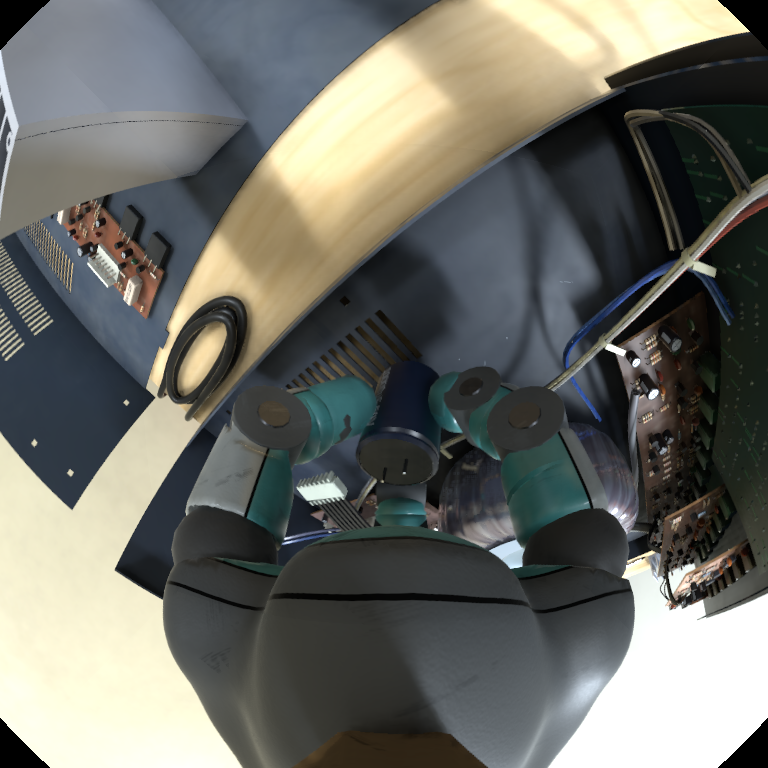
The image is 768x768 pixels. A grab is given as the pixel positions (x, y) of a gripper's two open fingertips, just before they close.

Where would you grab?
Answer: [[165, 329], [234, 393]]

